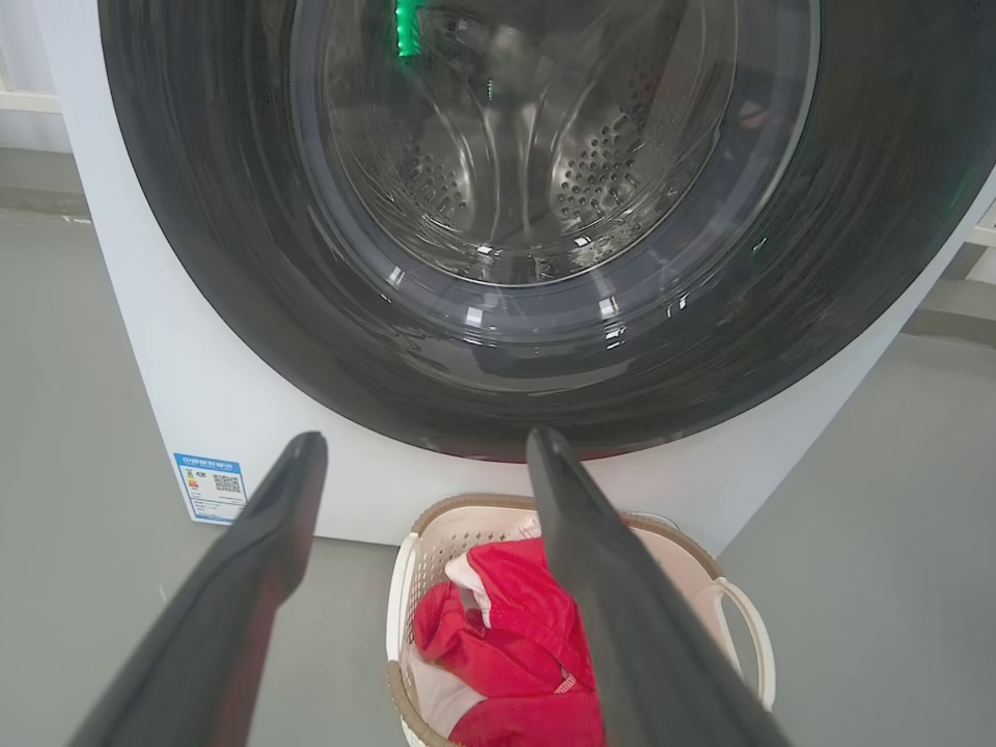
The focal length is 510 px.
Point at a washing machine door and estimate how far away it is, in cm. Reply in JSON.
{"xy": [208, 209], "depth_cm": 33.0}
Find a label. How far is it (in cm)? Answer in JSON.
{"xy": [211, 485], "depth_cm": 57.0}
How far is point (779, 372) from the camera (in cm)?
36.2
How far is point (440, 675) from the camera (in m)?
0.480
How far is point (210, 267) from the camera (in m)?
0.355
